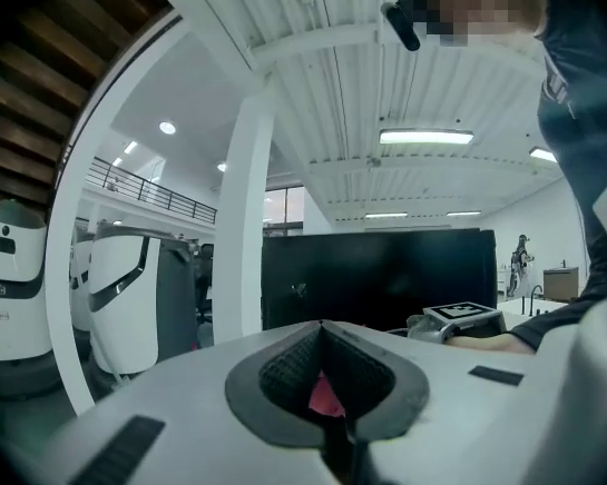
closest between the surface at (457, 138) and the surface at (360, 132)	surface at (457, 138)
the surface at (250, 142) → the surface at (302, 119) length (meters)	1.17
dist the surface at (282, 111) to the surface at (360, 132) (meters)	1.13
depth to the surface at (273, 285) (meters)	0.26
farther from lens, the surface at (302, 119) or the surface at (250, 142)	surface at (302, 119)
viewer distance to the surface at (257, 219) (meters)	1.18
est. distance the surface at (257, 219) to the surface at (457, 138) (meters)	2.43
